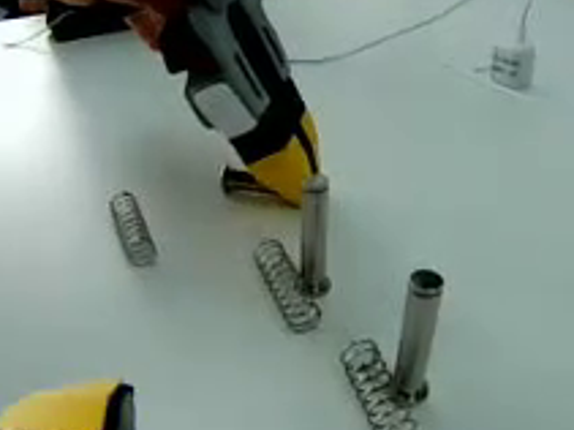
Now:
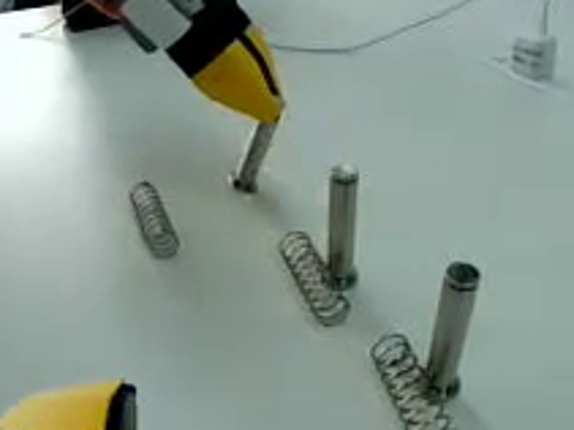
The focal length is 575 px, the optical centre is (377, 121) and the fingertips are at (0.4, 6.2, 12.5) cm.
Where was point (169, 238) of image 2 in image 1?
[147, 246]
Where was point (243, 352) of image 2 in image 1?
[222, 357]
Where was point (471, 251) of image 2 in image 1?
[437, 257]
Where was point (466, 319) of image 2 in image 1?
[432, 325]
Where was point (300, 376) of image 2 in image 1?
[276, 381]
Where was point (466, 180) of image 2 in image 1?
[441, 188]
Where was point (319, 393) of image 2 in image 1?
[293, 398]
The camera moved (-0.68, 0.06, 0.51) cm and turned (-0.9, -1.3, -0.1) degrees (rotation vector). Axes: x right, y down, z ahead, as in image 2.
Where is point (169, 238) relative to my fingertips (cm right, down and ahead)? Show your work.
Same point in image 1: (147, 246)
Lens distortion: too large to triangulate
Estimated depth ≈ 25.9 cm
Right of the camera ≈ -10.0 cm
Down from the camera ≈ 5.6 cm
Offset = (right, down, depth) - fingertips = (-10.0, 5.6, 25.9) - (0.4, 6.2, 12.5) = (-10.4, -0.6, 13.4) cm
Between the fingers? no
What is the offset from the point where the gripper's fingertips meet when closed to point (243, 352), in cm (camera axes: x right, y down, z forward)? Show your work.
Same point in image 1: (222, 357)
Lens distortion: too large to triangulate
Estimated depth ≈ 20.9 cm
Right of the camera ≈ -5.3 cm
Down from the camera ≈ 9.1 cm
Offset = (right, down, depth) - fingertips = (-5.3, 9.1, 20.9) - (0.4, 6.2, 12.5) = (-5.7, 2.9, 8.4) cm
Between the fingers? no
